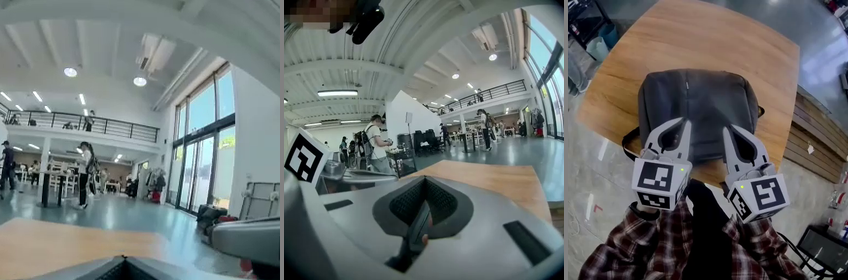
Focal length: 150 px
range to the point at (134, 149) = 6.13 m
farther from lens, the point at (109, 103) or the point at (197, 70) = the point at (109, 103)
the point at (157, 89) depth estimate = 6.29 m
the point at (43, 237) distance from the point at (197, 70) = 5.28 m
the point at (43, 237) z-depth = 0.53 m
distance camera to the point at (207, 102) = 4.61 m
